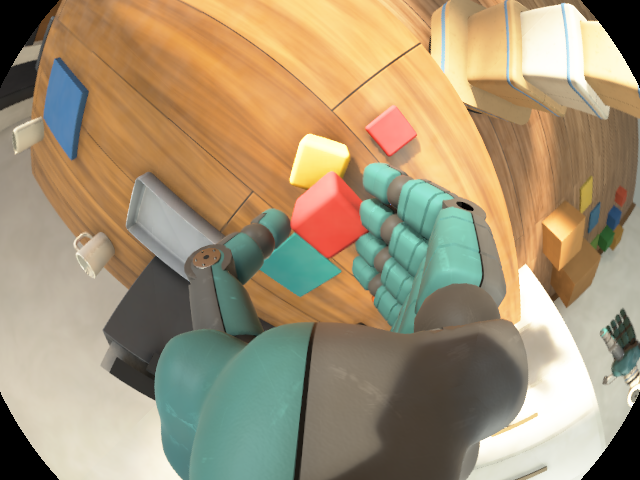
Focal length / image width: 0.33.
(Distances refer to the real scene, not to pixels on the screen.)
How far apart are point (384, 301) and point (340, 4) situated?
0.30 meters

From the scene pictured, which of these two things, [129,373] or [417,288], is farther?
[129,373]

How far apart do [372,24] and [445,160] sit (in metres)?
0.18

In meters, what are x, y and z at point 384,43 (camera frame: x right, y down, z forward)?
(0.068, -0.206, 0.149)

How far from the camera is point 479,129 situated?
775 millimetres

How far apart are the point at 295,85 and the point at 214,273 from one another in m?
0.20

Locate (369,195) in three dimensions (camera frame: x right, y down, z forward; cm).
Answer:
(6.2, -5.6, 25.8)

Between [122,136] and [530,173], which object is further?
[530,173]

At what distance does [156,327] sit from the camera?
0.836 ft

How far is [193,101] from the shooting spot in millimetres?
191

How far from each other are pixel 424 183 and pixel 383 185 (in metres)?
0.03

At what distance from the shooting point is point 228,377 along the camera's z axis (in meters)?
0.03

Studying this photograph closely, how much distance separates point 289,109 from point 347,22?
4.81 inches

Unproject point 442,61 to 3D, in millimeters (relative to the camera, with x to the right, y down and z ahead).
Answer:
(479, -698, 527)

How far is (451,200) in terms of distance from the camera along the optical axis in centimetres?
9.1

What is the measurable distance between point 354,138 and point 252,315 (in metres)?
0.21

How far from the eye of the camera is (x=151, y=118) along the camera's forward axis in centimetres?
19.7

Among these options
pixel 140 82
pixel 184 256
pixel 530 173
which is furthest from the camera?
pixel 530 173

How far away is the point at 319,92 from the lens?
190 millimetres

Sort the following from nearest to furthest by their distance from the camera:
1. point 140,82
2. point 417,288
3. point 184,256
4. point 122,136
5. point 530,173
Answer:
point 417,288 → point 140,82 → point 122,136 → point 184,256 → point 530,173

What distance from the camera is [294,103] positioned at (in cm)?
19.8

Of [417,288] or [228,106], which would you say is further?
[228,106]

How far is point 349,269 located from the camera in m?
0.33
